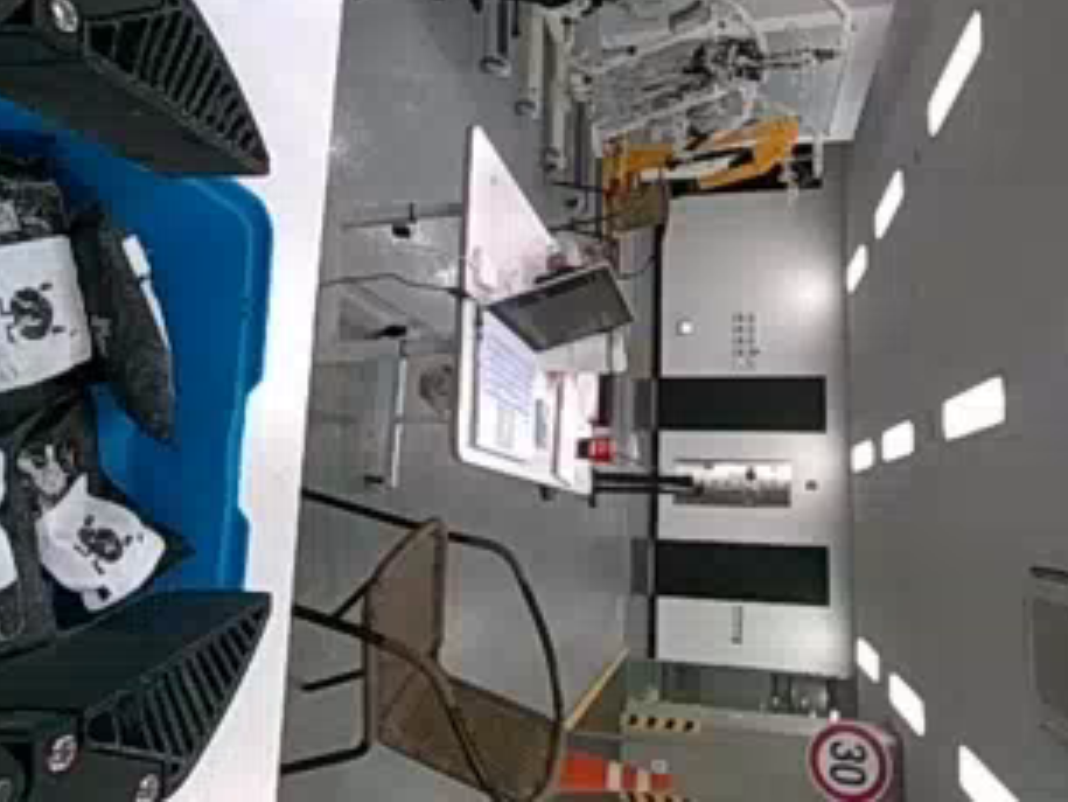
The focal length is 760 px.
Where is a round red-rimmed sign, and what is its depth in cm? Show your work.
Pixel: (849, 758)
Edge pixels: (810, 761), (891, 761)
Apparent span = 891 − 810 = 81 px
Physical span ≈ 44.2 cm
Depth = focal length × physical span ÷ apparent span = 760 × 44.2 ÷ 81 = 414.7 cm
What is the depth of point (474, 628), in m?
3.78
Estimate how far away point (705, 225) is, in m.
8.70
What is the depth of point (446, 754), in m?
1.63
